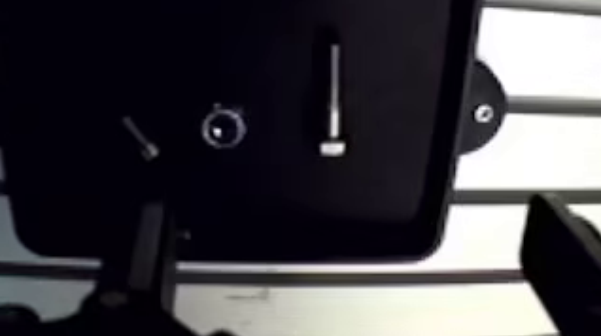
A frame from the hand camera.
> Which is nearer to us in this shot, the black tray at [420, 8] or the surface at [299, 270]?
Between the surface at [299, 270] and the black tray at [420, 8], the nearer to the camera turns out to be the black tray at [420, 8].
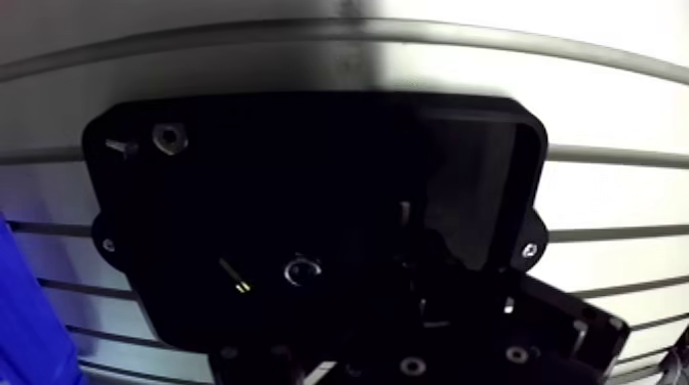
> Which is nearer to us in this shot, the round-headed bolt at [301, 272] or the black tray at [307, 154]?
Between the black tray at [307, 154] and the round-headed bolt at [301, 272], the nearer to the camera turns out to be the black tray.
